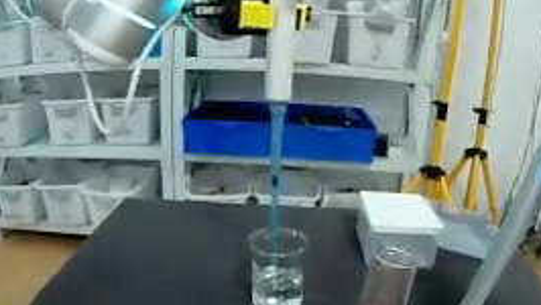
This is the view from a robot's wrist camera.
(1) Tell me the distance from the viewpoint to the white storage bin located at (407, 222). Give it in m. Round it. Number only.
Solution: 0.58
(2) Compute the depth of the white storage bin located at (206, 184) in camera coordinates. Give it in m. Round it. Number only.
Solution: 2.17
